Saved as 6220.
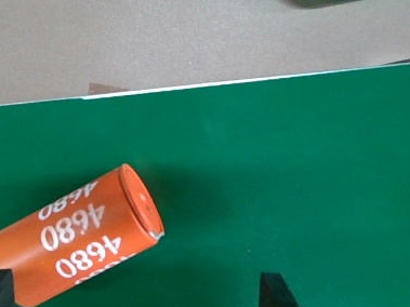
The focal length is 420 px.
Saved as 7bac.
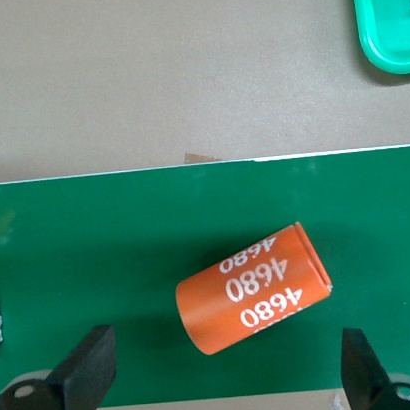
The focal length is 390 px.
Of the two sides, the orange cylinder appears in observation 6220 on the left.
